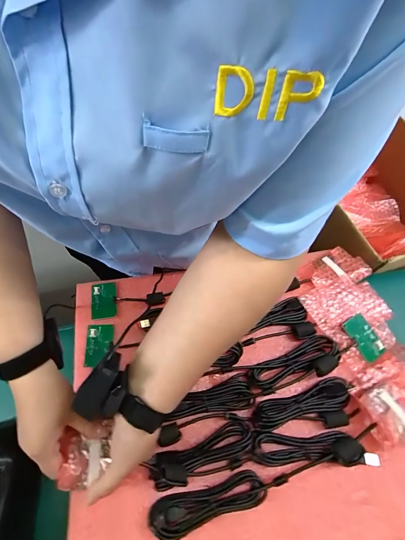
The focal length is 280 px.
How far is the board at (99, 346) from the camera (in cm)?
46.9
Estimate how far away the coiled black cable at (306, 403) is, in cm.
40.6
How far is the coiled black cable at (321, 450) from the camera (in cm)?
37.8
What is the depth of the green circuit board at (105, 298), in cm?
50.9
